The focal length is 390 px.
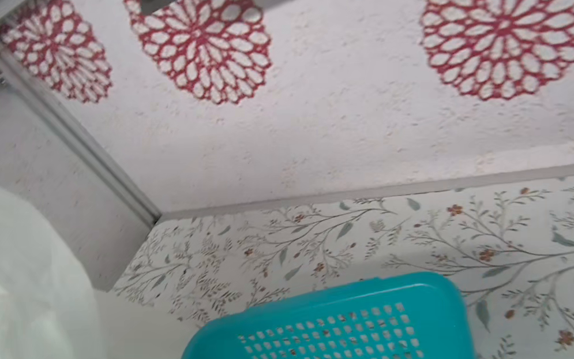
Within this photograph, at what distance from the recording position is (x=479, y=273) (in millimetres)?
387

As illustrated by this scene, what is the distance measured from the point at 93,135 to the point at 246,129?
33.4 cm

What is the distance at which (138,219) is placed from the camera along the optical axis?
88.2 centimetres

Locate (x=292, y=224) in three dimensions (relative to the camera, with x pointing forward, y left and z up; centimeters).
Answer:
(60.4, -1.2, -6.6)

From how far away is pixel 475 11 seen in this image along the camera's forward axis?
1.286 feet

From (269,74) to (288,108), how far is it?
0.05m

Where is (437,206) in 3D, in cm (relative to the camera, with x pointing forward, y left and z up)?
(47.8, -19.5, -3.3)

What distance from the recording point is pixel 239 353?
376 mm

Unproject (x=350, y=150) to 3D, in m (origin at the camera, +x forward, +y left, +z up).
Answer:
(0.575, -0.098, 0.040)

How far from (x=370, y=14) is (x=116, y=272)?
0.69 meters

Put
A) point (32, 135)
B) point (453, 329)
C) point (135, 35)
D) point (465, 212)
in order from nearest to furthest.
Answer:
point (453, 329), point (465, 212), point (135, 35), point (32, 135)

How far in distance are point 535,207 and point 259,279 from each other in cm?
36.4

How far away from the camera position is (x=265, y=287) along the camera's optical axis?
538 mm

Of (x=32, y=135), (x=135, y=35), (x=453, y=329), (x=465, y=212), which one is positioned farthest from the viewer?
(x=32, y=135)

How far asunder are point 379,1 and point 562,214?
291 millimetres

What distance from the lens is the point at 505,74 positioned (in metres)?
0.42

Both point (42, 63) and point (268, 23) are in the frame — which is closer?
point (268, 23)

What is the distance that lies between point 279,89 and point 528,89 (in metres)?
0.31

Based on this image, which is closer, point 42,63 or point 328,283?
point 328,283

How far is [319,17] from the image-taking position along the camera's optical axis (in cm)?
46.3

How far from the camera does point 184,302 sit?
603mm

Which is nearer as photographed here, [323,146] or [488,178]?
[488,178]

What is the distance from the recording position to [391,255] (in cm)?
46.2
